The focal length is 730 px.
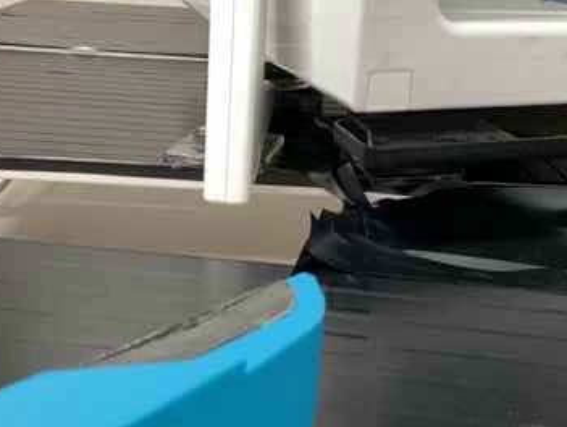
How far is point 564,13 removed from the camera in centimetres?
35.7

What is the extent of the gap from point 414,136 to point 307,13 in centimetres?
7.3

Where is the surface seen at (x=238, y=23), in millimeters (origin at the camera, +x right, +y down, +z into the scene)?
(-18, -75, 287)

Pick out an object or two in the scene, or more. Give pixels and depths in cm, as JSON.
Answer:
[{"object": "incubator", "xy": [361, 67], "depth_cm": 30.1}]

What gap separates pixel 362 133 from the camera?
0.326 m

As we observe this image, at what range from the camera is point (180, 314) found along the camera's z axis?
0.877ft

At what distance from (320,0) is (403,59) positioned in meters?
0.045

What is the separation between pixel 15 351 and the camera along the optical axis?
239 millimetres

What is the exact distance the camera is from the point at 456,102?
316 millimetres

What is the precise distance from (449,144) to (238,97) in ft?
0.327

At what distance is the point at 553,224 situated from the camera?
351 millimetres

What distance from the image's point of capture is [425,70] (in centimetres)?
30.6

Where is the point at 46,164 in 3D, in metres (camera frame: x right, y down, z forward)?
(-0.133, -0.028, 0.416)

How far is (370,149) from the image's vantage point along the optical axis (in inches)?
12.43
